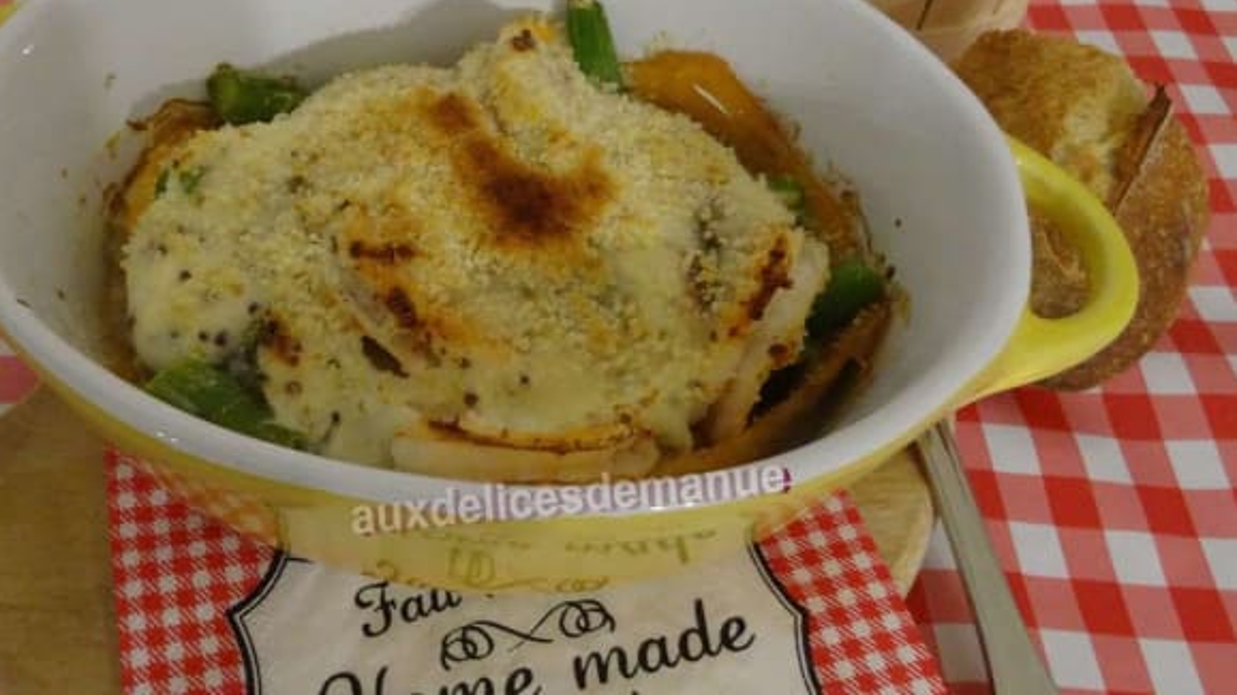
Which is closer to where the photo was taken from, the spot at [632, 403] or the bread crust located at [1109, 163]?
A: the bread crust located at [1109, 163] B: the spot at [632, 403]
B
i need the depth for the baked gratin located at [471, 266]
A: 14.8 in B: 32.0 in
A
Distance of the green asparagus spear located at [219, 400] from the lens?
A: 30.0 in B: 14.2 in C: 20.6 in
B
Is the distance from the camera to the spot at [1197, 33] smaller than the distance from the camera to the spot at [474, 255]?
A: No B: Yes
A
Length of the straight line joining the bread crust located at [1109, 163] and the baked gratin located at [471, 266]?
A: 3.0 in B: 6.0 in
B
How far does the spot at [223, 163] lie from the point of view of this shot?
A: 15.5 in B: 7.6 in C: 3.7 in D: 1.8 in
A
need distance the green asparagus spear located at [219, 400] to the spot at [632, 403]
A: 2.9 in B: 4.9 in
A
